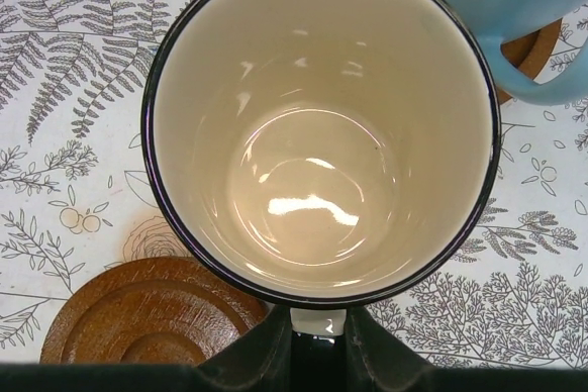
Carrying the coaster located at [156, 310] to the light blue cup located at [497, 22] means a horizontal move to the right in the frame.
The way the light blue cup located at [497, 22] must go, vertically in the frame, to land at the coaster located at [156, 310] is down.
